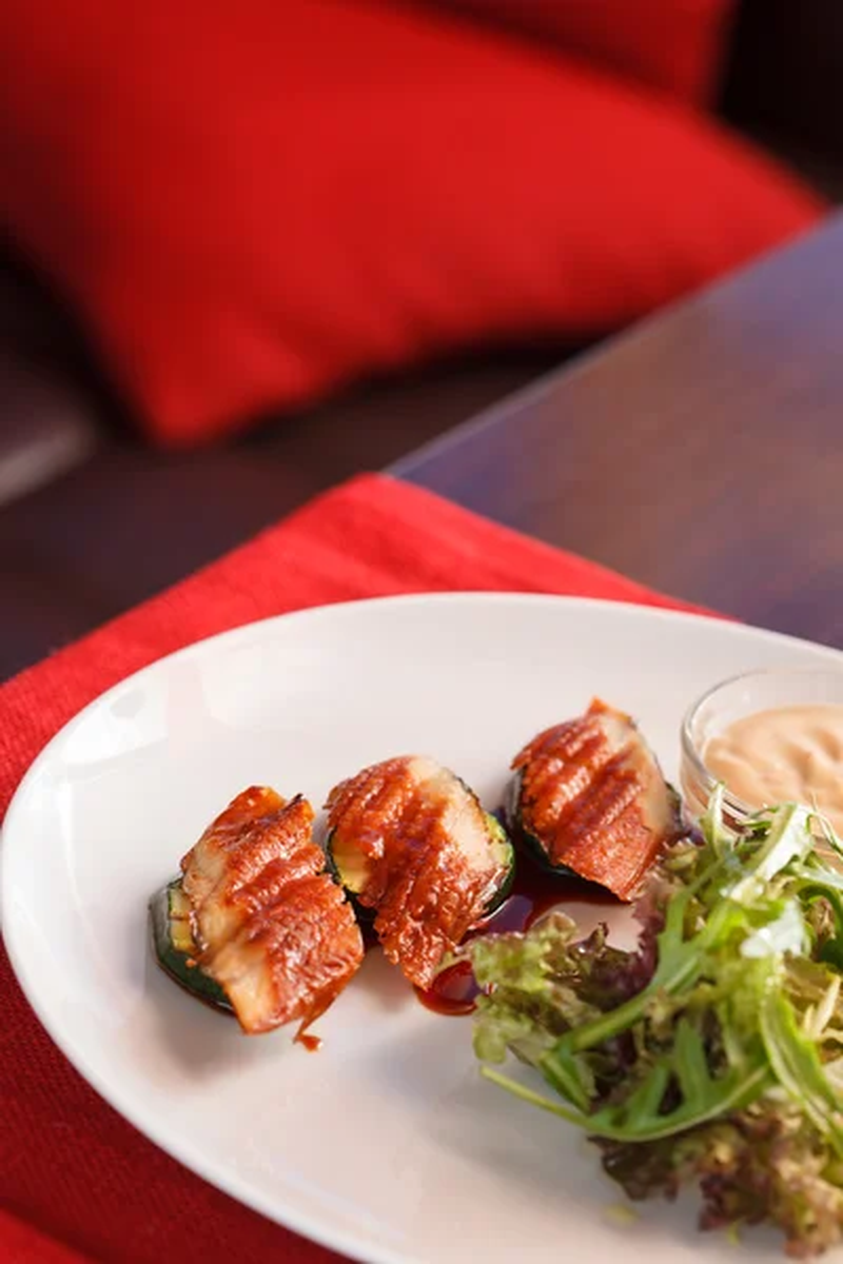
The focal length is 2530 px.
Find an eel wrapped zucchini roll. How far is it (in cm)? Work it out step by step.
Location: (258, 917)
Edge pixels: (239, 795), (277, 1027)
Span in the image = √((277 - 239)² + (1027 - 795)²) = 235 px
Actual span ≈ 5.5 cm
Depth = focal length × actual span / span in the image = 2530 × 5.5 / 235 = 59.2 cm
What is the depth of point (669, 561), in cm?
80.6
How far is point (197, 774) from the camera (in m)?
0.67
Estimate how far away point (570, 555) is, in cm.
79.9
